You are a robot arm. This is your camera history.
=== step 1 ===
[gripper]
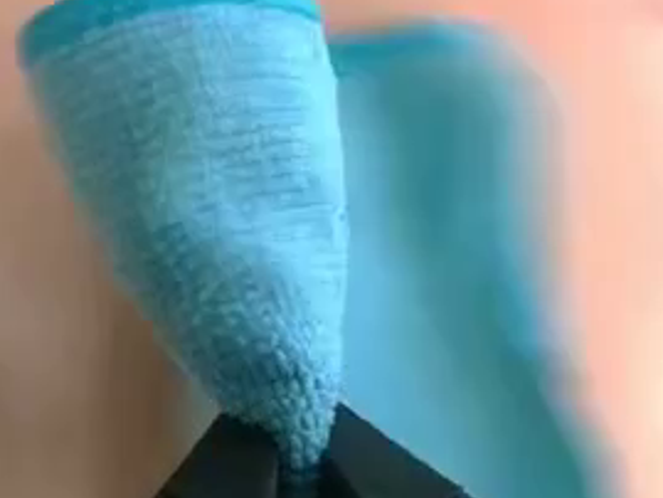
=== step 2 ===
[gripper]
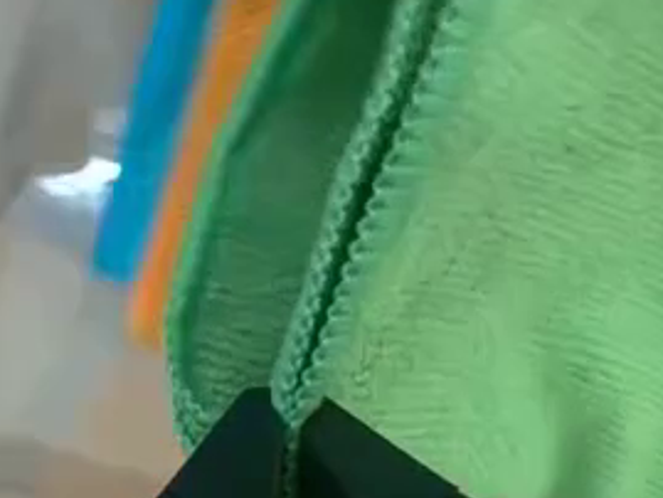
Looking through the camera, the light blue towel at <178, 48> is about 6.6 in away.
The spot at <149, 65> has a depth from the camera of 6.7 in.
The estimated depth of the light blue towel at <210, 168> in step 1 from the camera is 4.1 in.
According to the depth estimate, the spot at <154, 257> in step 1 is 4.0 in from the camera.
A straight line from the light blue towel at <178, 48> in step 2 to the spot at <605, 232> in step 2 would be 3.8 in long.
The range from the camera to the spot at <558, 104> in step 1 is 9.1 in.
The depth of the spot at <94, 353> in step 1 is 7.3 in.
